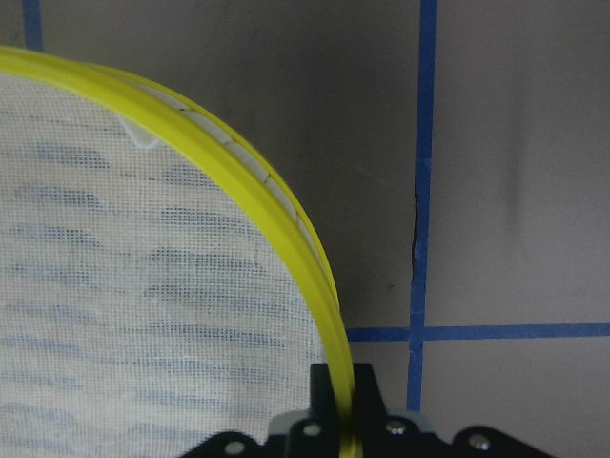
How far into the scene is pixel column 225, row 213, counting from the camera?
Approximately 156 mm.
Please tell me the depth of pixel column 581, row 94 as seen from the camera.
Approximately 276 mm.
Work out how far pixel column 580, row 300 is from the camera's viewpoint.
Approximately 300 mm.
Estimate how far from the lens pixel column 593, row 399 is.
Approximately 314 mm.
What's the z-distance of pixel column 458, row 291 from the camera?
Approximately 296 mm.
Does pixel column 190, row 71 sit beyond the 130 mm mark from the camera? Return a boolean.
True
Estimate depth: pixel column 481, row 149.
Approximately 280 mm.
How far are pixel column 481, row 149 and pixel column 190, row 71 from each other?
Approximately 187 mm.
